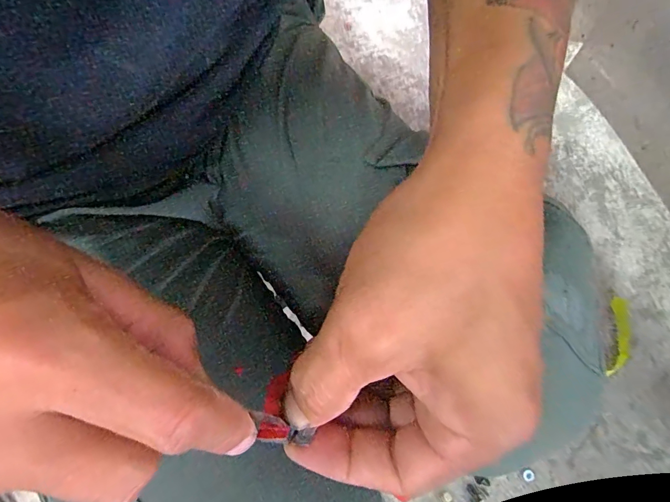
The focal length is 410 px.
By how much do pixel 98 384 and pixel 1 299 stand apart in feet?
0.100

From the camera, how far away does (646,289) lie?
0.606 meters

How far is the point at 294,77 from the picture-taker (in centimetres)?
26.6

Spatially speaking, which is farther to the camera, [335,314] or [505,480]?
[505,480]

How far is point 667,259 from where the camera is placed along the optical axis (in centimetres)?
60.5

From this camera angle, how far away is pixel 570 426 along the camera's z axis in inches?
22.84

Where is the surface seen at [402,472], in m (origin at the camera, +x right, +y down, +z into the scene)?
(0.023, 0.074, 0.134)

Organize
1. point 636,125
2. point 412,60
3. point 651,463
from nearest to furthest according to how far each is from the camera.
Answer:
1. point 636,125
2. point 651,463
3. point 412,60

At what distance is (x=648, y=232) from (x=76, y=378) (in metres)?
0.775

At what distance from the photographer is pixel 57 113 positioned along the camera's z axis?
249mm

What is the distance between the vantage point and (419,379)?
0.123 m

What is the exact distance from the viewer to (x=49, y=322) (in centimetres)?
10.2

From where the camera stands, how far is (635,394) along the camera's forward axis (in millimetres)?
577

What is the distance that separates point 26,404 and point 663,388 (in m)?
0.747

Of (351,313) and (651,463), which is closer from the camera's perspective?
(351,313)

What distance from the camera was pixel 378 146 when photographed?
23.6 cm

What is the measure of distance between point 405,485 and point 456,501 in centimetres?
51.9

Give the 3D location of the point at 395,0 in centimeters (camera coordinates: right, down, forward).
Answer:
(11.7, -46.9, 75.5)

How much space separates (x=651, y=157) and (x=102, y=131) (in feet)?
1.839

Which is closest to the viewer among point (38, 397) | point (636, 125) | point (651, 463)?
point (38, 397)

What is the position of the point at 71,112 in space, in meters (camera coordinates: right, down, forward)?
(-0.157, -0.084, 0.252)

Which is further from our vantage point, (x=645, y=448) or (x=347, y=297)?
(x=645, y=448)

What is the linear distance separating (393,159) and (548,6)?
10.7cm
